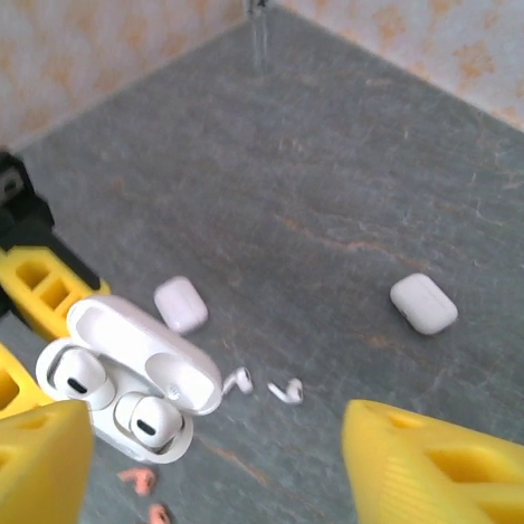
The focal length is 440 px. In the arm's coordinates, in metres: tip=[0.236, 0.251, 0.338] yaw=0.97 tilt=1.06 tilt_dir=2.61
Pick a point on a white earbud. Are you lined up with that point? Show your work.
White earbud: at (293, 396)
Going straight down, the gripper lands at: (271, 516)
Error right in the picture ≈ 0.027 m
Error up in the picture ≈ 0.094 m
Picture right, in the arm's axes = (cos(yaw), sin(yaw)) = (cos(0.97), sin(0.97)) = (0.565, 0.825)
Picture up, in the arm's axes = (-sin(yaw), cos(yaw)) = (-0.825, 0.565)
Move = error right × picture right + error up × picture up = 0.027 × (0.565, 0.825) + 0.094 × (-0.825, 0.565) = (-0.062, 0.075) m
New position = tip + move = (0.236, 0.251) + (-0.062, 0.075) = (0.174, 0.326) m
Length of the move = √((-0.062)² + 0.075²) = 0.097 m
Lined up (within 0.02 m)? 0.097 ≥ 0.02, so no
